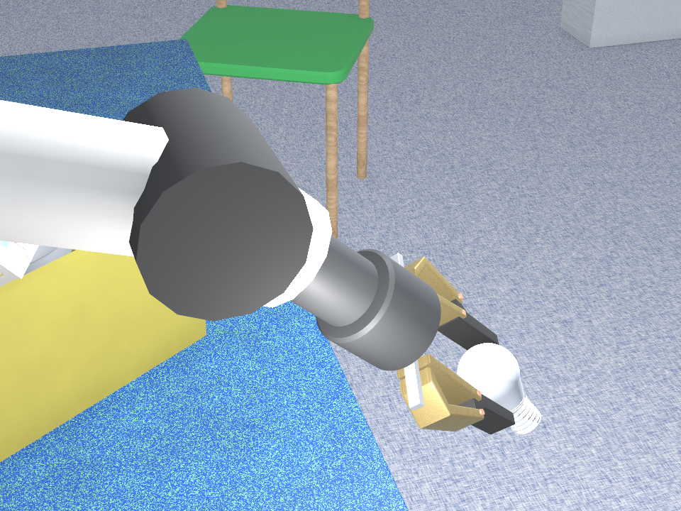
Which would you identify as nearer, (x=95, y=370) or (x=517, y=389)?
(x=517, y=389)

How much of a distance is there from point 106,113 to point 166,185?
1164mm

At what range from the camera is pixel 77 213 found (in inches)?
20.63

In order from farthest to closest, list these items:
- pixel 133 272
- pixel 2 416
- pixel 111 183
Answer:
pixel 133 272 → pixel 2 416 → pixel 111 183

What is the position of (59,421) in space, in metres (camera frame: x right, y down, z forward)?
(-0.275, 0.163, 0.986)

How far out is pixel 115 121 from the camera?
55.1cm

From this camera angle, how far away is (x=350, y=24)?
2525mm

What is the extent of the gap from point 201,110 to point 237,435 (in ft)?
1.566

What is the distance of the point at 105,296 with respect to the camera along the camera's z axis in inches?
38.38

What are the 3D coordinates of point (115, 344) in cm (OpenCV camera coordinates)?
(-22.5, 8.9, 100.9)

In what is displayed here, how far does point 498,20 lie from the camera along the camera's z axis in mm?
3948

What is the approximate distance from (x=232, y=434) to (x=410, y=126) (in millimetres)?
2227

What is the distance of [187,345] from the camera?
109.6 cm

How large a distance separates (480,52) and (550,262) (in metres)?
1.429

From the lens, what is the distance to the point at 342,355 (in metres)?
2.126

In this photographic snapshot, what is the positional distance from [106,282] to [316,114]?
2.266m

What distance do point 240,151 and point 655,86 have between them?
3.097 meters

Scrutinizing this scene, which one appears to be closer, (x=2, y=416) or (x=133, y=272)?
(x=2, y=416)

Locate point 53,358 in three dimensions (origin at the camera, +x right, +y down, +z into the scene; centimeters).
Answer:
(-27.1, 9.7, 95.1)

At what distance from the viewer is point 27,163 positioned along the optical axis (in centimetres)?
51.0

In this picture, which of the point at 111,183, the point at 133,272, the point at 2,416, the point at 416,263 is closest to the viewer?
the point at 111,183

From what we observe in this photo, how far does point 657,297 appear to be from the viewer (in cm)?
231.4
